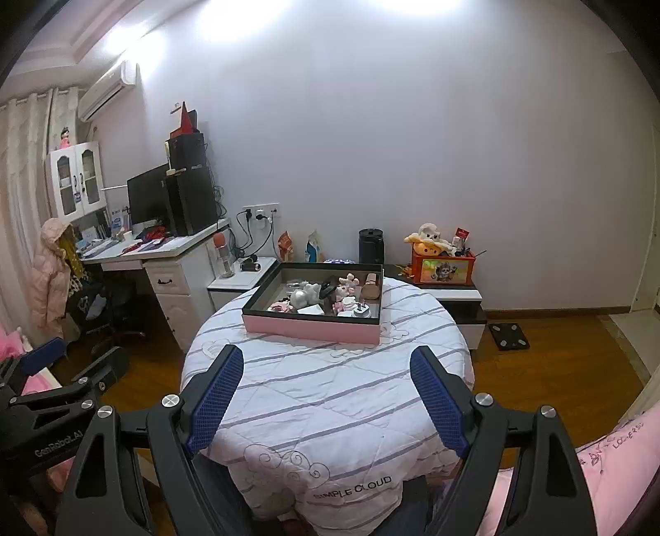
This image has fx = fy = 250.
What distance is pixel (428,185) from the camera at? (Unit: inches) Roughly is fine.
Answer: 49 inches
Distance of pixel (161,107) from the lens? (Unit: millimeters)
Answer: 1239 millimeters
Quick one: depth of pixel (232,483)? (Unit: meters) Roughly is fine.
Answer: 0.34 meters
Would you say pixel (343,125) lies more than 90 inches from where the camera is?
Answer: nope
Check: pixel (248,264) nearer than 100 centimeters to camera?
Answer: nope
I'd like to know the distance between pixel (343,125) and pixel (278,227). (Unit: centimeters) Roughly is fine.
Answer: 73 centimeters
